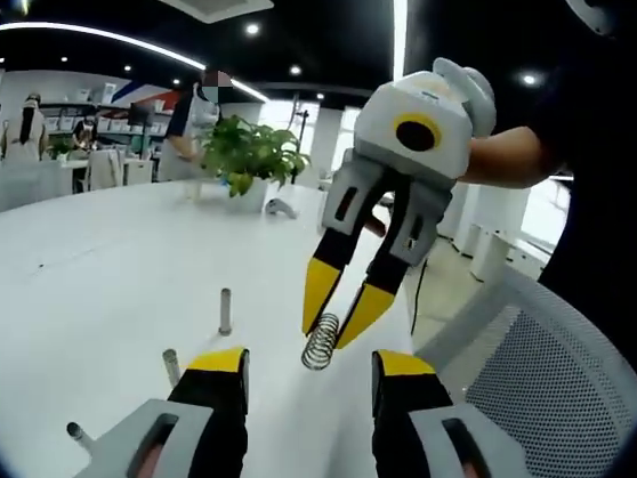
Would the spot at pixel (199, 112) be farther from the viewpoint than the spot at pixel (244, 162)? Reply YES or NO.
YES
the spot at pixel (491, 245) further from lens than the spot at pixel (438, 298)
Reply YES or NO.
YES
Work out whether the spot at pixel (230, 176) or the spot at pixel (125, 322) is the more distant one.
the spot at pixel (230, 176)
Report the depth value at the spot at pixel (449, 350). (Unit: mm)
247 millimetres
